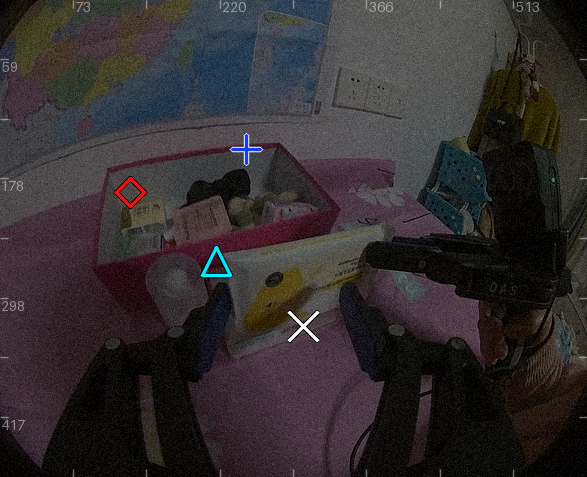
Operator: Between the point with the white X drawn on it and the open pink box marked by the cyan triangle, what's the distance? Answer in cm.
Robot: 11.0 centimeters
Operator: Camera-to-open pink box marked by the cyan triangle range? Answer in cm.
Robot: 22.2 centimeters
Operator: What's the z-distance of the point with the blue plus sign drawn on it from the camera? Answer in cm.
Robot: 34.1 centimeters
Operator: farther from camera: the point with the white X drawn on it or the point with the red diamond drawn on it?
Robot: the point with the red diamond drawn on it
